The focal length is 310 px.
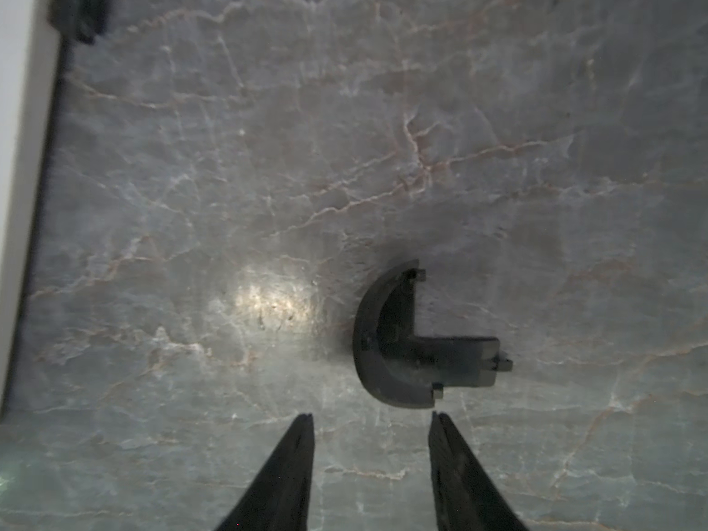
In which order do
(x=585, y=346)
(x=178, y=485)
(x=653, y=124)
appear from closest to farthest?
(x=653, y=124) → (x=585, y=346) → (x=178, y=485)

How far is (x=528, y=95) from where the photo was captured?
8.5 cm

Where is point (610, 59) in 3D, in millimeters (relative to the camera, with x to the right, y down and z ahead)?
(72, -54, 81)

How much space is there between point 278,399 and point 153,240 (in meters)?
0.071

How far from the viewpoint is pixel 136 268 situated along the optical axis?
0.110 meters

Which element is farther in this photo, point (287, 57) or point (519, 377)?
point (519, 377)

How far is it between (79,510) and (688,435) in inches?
10.50

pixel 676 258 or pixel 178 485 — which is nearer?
pixel 676 258

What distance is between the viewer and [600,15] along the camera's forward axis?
0.078m

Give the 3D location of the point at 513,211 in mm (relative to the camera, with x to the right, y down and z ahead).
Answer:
(51, -16, 95)

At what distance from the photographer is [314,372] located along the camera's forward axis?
119 millimetres

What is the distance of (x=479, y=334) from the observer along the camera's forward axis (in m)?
0.109

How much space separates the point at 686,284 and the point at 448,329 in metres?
0.081

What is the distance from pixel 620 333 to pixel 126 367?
0.185 meters

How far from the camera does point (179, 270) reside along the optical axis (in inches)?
4.29

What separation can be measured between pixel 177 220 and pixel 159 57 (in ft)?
0.144

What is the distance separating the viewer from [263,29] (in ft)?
0.278

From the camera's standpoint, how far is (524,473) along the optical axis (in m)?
0.128

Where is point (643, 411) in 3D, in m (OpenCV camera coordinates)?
(0.114, 0.053, 0.115)

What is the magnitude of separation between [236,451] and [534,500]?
131mm

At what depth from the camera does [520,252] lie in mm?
99

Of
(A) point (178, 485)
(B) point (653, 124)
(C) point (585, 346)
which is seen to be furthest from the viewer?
(A) point (178, 485)

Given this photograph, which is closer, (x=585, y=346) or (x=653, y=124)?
(x=653, y=124)
